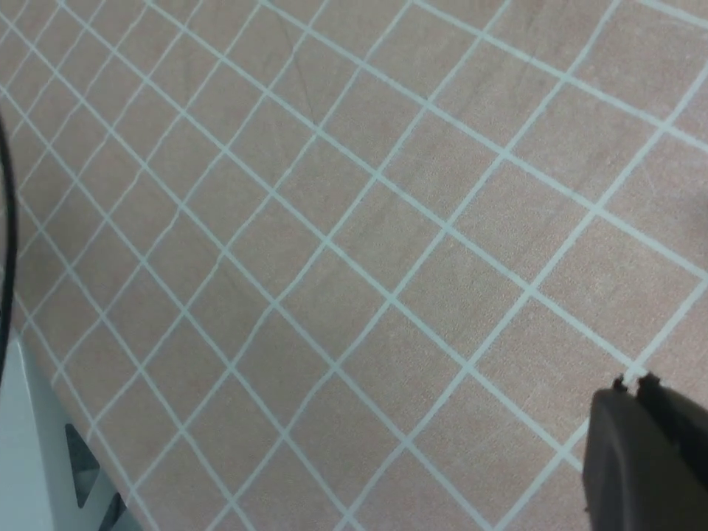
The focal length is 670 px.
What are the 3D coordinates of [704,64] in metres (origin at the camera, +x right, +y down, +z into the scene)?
(0.134, -0.077, 0.255)

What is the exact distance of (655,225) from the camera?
248 millimetres

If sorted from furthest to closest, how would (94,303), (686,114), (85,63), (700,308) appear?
(85,63) → (94,303) → (686,114) → (700,308)

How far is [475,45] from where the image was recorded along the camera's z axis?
0.31 m

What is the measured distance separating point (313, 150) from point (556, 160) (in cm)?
12.8

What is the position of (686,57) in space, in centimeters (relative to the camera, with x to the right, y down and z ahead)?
(12.9, -8.1, 26.0)

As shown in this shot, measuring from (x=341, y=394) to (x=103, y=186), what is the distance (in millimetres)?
231

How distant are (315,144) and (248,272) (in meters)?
0.07

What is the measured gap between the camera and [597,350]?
246 mm

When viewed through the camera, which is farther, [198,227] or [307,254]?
[198,227]

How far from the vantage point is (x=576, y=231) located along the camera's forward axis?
0.863 feet

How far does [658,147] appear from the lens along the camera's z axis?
256mm

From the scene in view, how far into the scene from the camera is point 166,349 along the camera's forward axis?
361 millimetres

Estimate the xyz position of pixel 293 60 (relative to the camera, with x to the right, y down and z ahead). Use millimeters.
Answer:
(-34, -113, 374)

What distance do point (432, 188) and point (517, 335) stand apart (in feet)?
0.26

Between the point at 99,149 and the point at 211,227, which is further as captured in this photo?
the point at 99,149

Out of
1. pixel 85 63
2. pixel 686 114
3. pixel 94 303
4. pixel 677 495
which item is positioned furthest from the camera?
pixel 85 63

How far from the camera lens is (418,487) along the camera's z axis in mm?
266

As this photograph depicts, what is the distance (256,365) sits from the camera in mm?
327

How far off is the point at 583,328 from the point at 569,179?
2.44 inches

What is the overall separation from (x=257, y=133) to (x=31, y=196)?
0.648ft

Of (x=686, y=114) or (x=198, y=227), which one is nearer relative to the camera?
(x=686, y=114)

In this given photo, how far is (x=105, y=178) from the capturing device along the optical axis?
0.43 metres
